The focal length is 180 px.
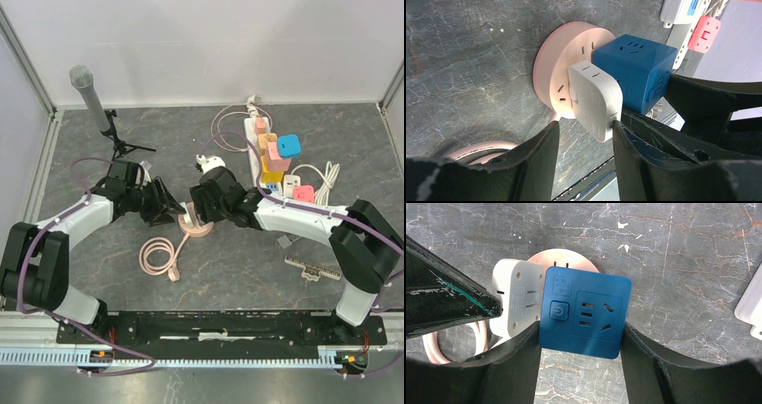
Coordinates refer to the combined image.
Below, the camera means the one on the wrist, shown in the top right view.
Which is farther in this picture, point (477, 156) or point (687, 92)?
point (687, 92)

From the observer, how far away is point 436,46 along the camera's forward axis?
4.47 inches

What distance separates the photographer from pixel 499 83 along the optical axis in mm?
154

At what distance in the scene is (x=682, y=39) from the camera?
0.34 meters

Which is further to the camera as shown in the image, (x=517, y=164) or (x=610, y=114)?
(x=610, y=114)

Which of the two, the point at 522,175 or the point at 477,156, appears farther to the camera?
the point at 477,156

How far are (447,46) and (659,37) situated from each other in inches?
12.45

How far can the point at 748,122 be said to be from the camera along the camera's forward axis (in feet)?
0.57

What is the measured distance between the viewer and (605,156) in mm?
413

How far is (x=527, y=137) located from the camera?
0.683 feet

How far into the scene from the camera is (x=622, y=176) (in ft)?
0.33

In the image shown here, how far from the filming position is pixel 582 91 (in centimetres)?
14.9

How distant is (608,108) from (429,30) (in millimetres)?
122

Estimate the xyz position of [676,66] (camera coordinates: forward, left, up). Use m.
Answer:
(0.378, -0.187, 0.073)

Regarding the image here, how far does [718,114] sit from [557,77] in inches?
6.68

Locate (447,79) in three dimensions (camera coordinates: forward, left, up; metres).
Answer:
(0.126, 0.098, 0.016)

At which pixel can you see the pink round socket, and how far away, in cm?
(550,79), 15.3 cm

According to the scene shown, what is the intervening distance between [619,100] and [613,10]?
0.430ft
